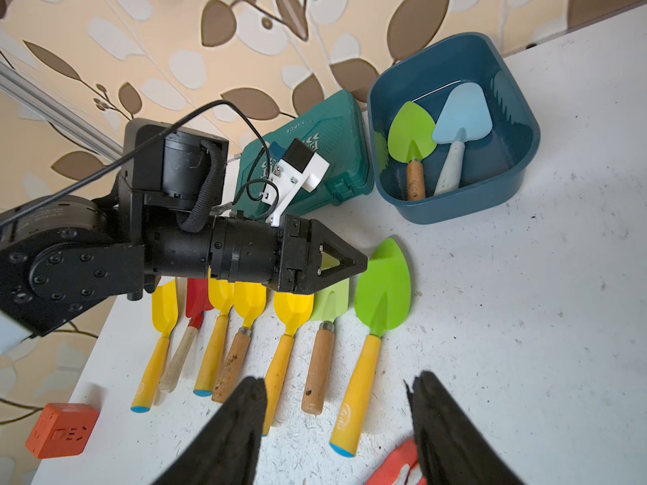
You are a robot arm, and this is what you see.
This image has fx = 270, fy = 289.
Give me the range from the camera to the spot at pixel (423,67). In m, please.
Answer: 0.383 meters
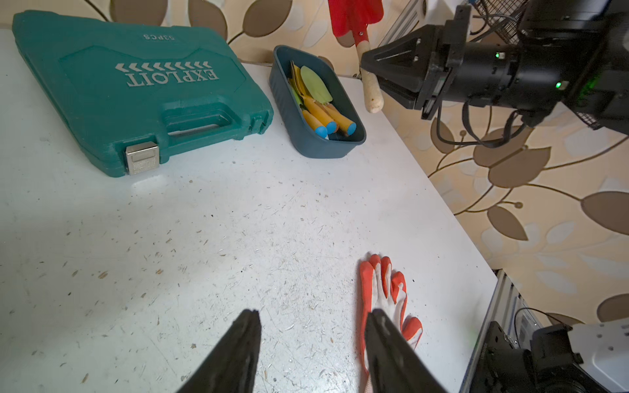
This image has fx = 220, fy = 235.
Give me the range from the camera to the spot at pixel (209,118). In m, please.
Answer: 0.323 meters
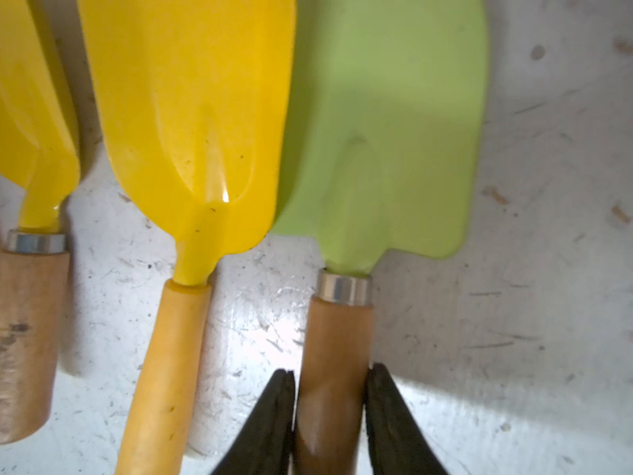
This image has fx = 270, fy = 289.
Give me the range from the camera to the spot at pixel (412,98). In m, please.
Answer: 0.078 meters
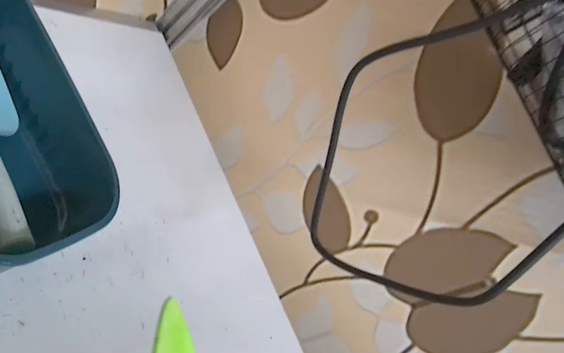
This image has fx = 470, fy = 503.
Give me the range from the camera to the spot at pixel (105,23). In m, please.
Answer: 0.575 meters
